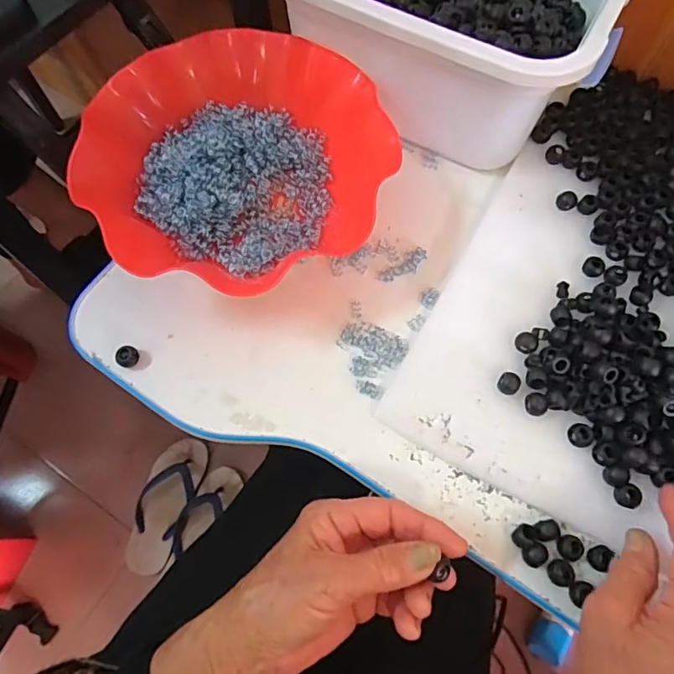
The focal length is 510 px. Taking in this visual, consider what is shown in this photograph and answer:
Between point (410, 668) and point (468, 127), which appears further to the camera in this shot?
point (468, 127)

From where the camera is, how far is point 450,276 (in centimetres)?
39.2

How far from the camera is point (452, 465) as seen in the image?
34.5 cm

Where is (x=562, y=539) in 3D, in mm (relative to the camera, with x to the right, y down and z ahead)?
(143, 129, 322)

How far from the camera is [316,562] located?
0.27 meters

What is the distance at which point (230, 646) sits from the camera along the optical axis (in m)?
0.27

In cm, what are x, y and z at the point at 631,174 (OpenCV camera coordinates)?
(23.7, -13.0, 40.8)

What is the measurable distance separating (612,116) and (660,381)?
239 mm

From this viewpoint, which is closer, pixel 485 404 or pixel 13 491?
pixel 485 404

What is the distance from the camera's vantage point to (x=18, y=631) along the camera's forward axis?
2.884ft

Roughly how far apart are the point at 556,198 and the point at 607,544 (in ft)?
0.85

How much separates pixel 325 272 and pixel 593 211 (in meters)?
0.22

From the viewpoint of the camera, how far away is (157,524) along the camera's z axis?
922 millimetres

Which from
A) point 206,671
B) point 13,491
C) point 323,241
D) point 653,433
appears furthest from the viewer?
point 13,491

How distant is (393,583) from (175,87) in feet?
1.30

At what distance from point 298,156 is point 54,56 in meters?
0.94

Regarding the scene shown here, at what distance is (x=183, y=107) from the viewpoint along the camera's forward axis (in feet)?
1.37

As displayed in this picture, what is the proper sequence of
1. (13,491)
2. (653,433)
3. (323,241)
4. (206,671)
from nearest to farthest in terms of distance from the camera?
(206,671), (653,433), (323,241), (13,491)

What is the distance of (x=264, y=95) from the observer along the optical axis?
16.62 inches

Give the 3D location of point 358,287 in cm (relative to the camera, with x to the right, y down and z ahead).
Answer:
(1.7, -3.9, 39.4)

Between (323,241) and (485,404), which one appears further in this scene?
(323,241)

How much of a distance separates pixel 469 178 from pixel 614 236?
125 mm

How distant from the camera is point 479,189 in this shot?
431 millimetres
